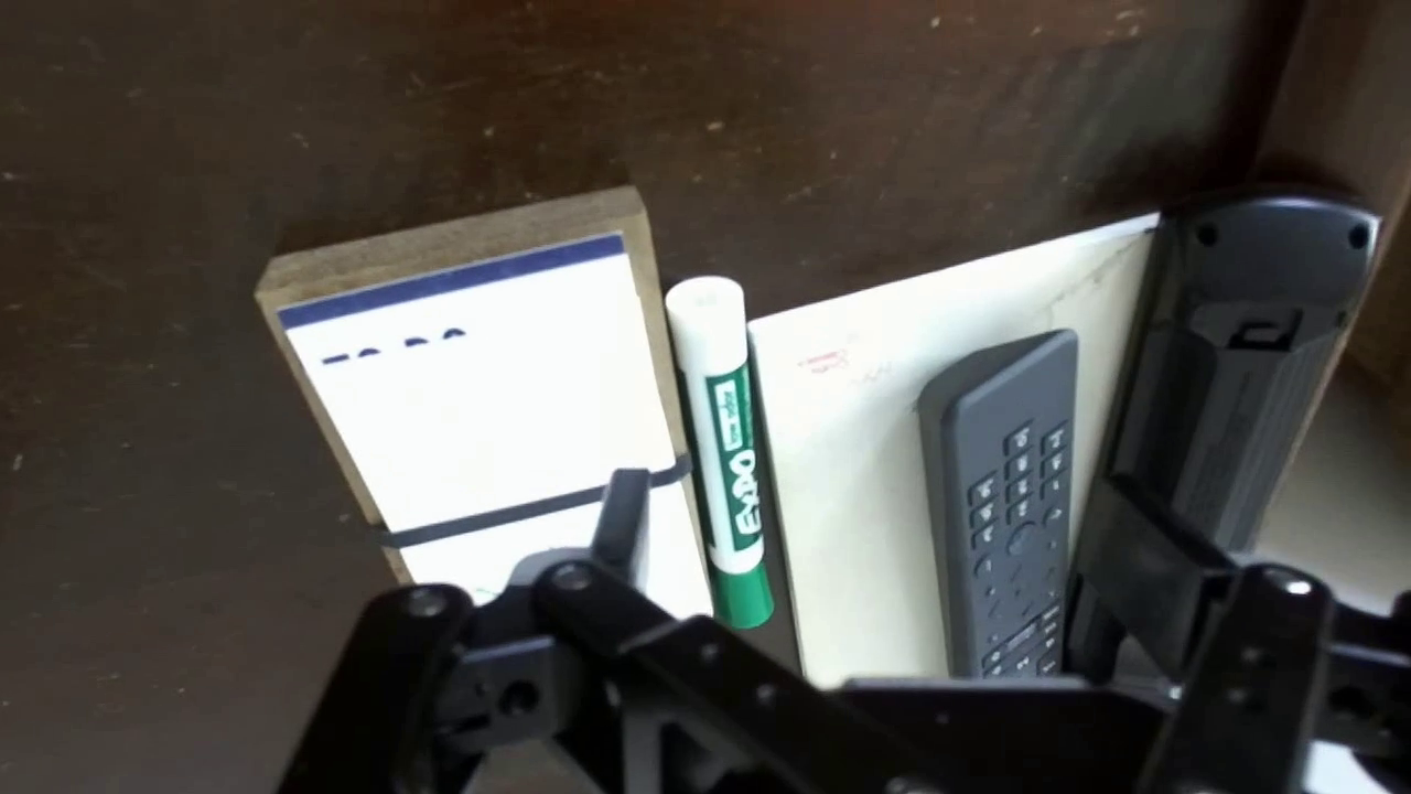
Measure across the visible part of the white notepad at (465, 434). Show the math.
Real size ≈ 7.9 cm
Edges: (336, 458), (677, 396)
Size in pixels = √((677 - 336)² + (458 - 396)²) = 347 px
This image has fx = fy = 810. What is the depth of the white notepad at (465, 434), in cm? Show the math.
Depth = focal length × real size / size in pixels = 810 × 7.9 / 347 = 18.4 cm
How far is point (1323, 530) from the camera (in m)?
0.296
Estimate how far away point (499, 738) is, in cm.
11.5
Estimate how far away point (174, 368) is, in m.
0.185
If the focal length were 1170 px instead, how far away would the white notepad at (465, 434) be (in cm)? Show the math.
Depth = focal length × real size / size in pixels = 1170 × 7.9 / 347 = 26.6 cm
